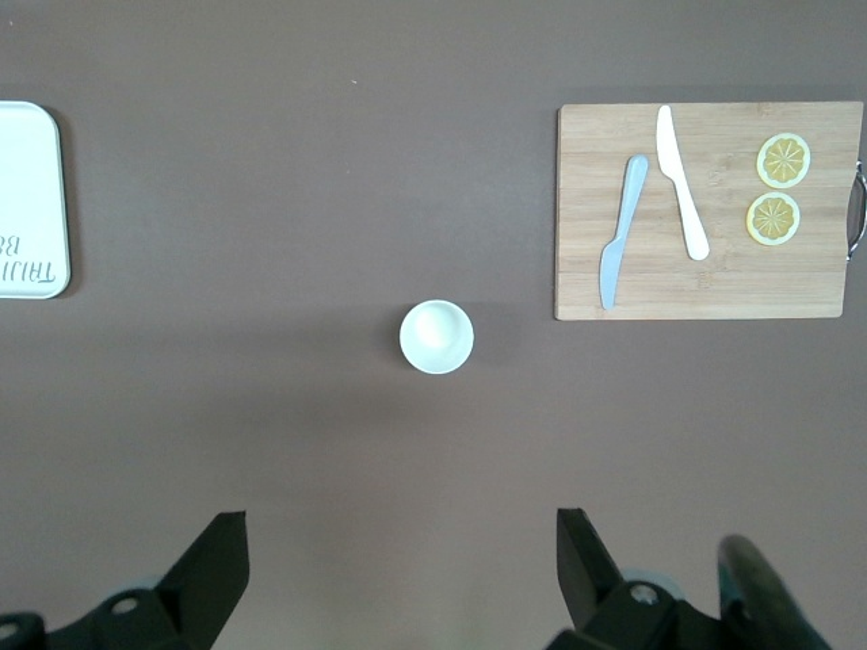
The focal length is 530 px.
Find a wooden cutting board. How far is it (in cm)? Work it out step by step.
Location: (748, 278)
Endpoints: (709, 104), (709, 317)
Size in pixels = 317 - 104 = 213 px
Real size ≈ 23.6 cm
Distance = focal length × real size / size in pixels = 530 × 23.6 / 213 = 58.7 cm
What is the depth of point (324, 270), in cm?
61.5
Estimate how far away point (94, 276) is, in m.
0.62
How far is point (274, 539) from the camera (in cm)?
66.2
